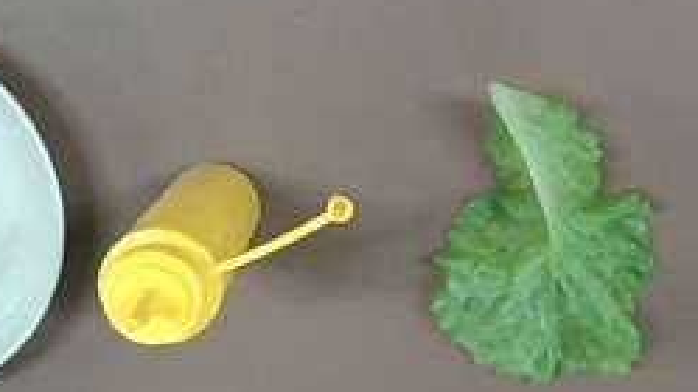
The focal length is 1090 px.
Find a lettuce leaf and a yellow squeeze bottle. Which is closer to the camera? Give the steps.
Lettuce leaf: pixel (548, 256), depth ≈ 55.0 cm
Yellow squeeze bottle: pixel (169, 270), depth ≈ 41.1 cm
Comparison: 41.1 < 55.0
Answer: yellow squeeze bottle
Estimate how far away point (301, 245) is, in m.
0.56
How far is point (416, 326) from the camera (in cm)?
57.9
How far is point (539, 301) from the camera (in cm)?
56.1
